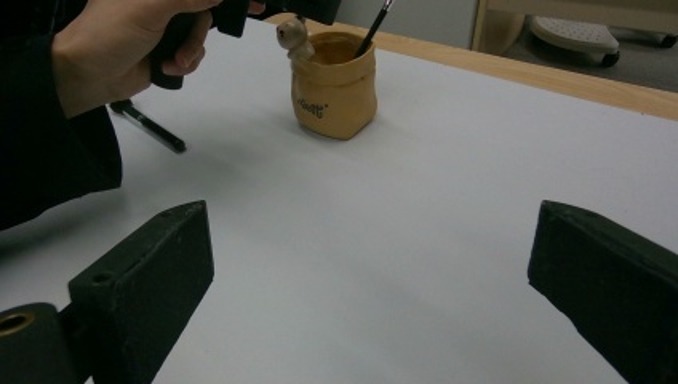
Query: Let me know the depth of the tan sack-shaped cup at pixel x=331, y=88.
Result: 30.0 centimetres
Query: How wide must the gripper open to fit around the tan sack-shaped cup at pixel x=331, y=88?
Result: 7.7 centimetres
Query: Determine the distance from the tan sack-shaped cup at pixel x=331, y=88 to the small figurine at pixel x=295, y=36.
Result: 5.3 centimetres
Query: camera to the small figurine at pixel x=295, y=36 distance pls
Result: 29.2 centimetres
